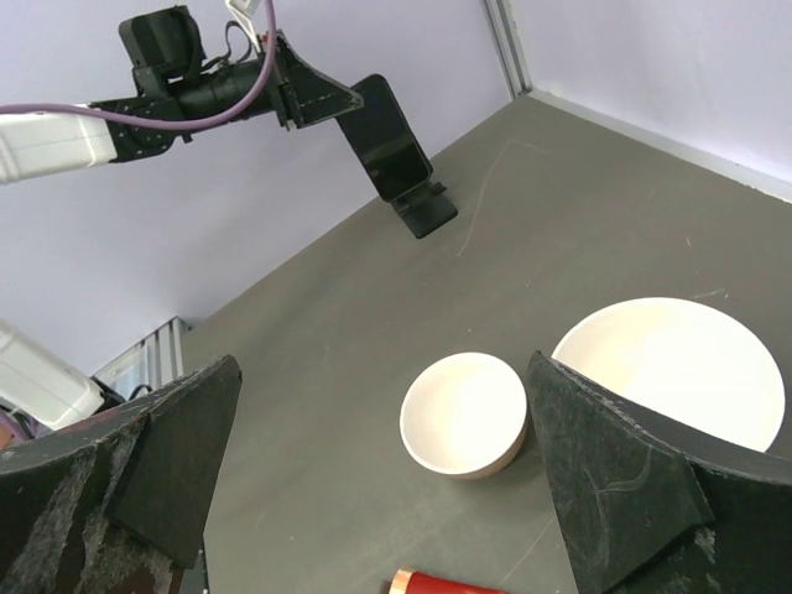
Q1. Is the smaller bowl at (465, 407) beyond where the jaws end up after a 7 cm advance along their pointing direction? Return a boolean.
A1. True

Q2. find the forward offset of the larger bowl at (677, 358) from the fingertips along the approach axis
(Unit: centimeters) Just the number.
A2. 13.9

Q3. How far apart sideways are the gripper tips and the larger bowl at (677, 358), and in what direction? (Unit: centimeters) Just the number. Use signs: + is left.
A3. -23.8

